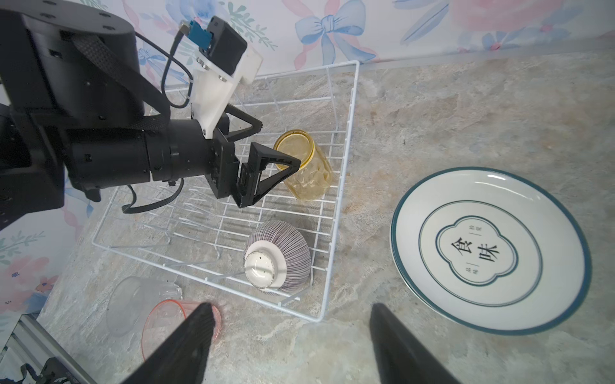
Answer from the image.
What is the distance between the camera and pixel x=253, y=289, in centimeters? 38 cm
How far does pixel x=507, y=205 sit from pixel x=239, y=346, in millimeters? 421 mm
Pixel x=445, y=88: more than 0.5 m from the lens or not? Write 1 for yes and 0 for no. 0
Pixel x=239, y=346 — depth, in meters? 0.35 m
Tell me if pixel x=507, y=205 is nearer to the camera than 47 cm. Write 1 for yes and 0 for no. 1
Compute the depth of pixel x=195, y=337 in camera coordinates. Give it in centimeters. 8 cm
